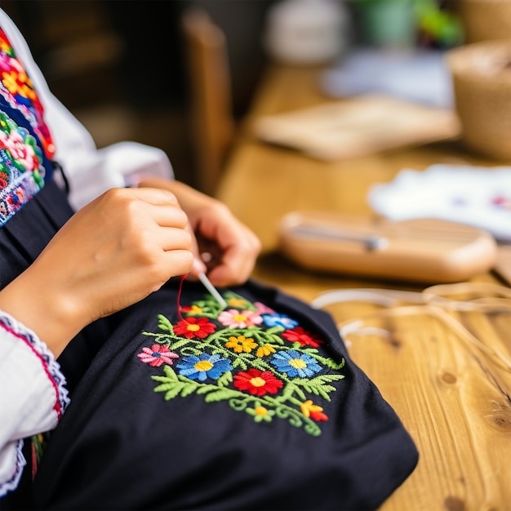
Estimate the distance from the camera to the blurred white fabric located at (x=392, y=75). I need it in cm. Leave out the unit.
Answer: 167.2
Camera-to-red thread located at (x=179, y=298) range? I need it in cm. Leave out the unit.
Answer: 89.2
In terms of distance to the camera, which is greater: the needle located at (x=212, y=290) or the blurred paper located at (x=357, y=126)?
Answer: blurred paper
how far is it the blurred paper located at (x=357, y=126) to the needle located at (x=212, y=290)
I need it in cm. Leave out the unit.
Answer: 61.6
